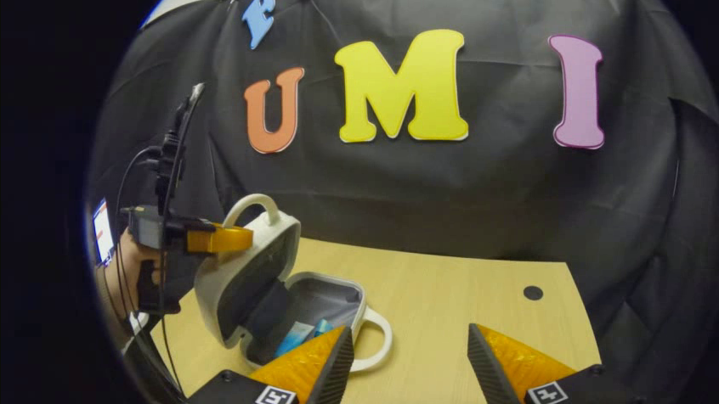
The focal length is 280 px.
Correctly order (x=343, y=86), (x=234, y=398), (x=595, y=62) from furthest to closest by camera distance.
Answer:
(x=343, y=86), (x=595, y=62), (x=234, y=398)

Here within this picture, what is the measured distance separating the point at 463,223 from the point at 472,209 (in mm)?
55

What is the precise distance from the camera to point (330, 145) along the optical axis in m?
0.783

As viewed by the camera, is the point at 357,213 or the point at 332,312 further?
the point at 357,213

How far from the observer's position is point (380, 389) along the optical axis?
0.384m

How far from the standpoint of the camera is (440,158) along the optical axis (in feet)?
2.171

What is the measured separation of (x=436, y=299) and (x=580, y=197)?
1.578 feet

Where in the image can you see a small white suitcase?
(264, 301)

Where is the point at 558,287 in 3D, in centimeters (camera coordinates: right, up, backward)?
(50.2, -23.6, -54.3)

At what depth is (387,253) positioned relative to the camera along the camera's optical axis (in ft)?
2.720

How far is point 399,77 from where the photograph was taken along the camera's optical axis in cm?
62.8

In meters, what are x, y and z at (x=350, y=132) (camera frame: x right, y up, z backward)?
(-0.028, 0.215, -0.742)

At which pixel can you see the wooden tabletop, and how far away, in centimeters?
(451,378), 38.0 centimeters

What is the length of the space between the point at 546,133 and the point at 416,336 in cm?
60.1

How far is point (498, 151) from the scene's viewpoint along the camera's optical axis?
0.593 metres

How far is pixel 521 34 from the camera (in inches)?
18.14

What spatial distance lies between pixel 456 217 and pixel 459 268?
0.530ft

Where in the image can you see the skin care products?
(297, 339)

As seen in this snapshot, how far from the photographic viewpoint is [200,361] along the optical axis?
0.455 metres

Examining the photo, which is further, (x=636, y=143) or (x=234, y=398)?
(x=636, y=143)
